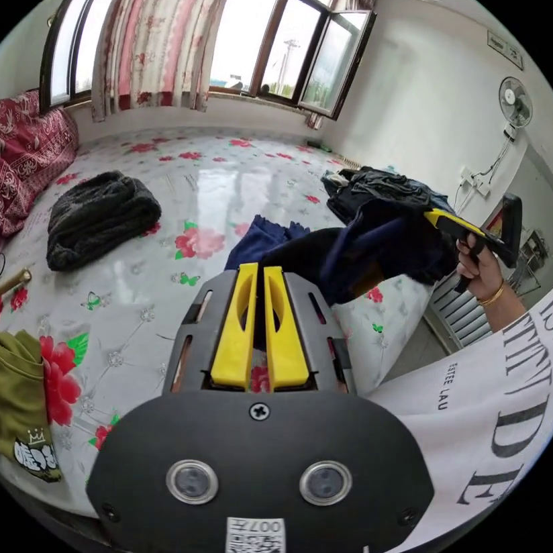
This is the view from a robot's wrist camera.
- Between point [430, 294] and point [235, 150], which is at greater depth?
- Point [235, 150].
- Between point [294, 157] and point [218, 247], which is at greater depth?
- Point [294, 157].
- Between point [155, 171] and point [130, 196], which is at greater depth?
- Point [155, 171].
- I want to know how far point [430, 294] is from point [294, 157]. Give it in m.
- Around 1.445 m.
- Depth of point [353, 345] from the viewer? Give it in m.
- Around 0.452 m.
